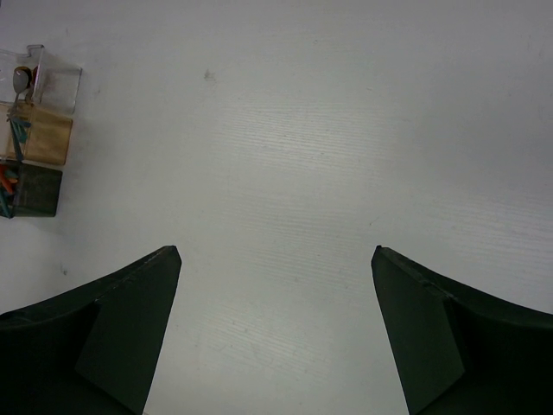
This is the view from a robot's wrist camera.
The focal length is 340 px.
Query: Estimate the real-world distance between pixel (151, 22) and pixel (98, 266). [cm]
Result: 35.0 centimeters
Query: Compared with pixel (151, 22), is pixel (336, 194) closer to the camera? Answer yes or no.
Result: Yes
Query: How far is pixel (468, 25) from me, looking through this camera (cm)?
Result: 32.1 centimeters
Query: Distance of pixel (129, 248) from the lens (cm)?
Result: 45.7 centimeters
Query: Next, the distance between pixel (252, 196) and pixel (129, 248). [cm]
Result: 19.4 centimeters
Query: Tell me the distance from the viewpoint to pixel (252, 196). [cm]
Result: 39.3 centimeters
Query: What's the distance to pixel (98, 266) from the camera position (cm)?
Result: 47.6 centimeters
Query: Estimate the distance between the camera and pixel (390, 118). [cm]
Result: 34.2 centimeters
